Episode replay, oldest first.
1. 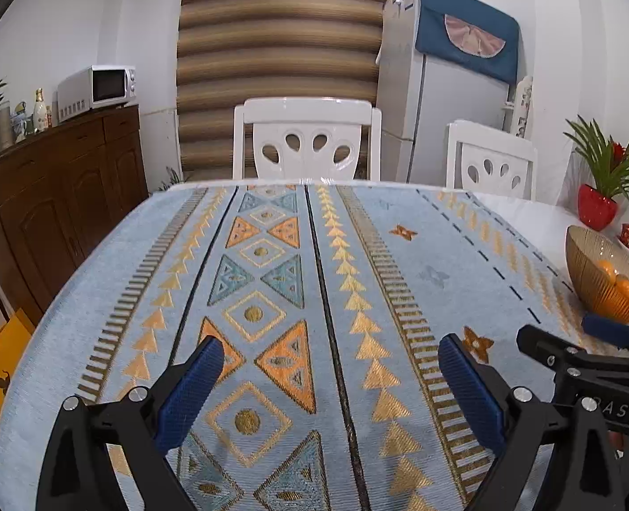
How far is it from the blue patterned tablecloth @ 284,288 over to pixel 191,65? 1805 millimetres.
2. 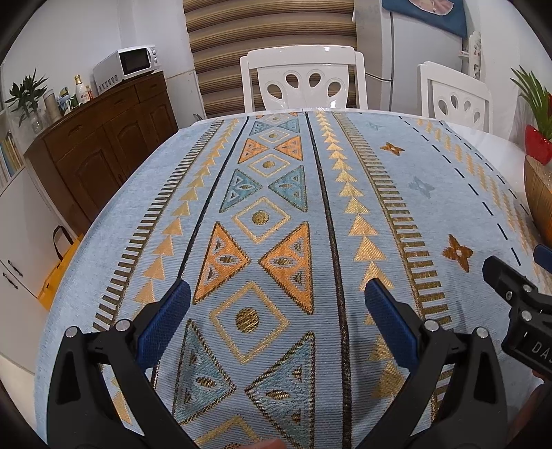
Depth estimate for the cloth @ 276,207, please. 216 millimetres.
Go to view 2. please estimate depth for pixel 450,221 173 millimetres.
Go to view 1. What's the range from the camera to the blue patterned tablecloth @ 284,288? 265 millimetres.
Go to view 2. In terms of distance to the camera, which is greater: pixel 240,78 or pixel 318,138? Pixel 240,78.
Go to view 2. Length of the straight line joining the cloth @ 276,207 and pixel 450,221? 193 millimetres.
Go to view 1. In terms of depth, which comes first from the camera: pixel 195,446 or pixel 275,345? Pixel 195,446.
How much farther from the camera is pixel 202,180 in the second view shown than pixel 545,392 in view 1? 120 millimetres.
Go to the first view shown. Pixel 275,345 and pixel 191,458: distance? 111 millimetres.
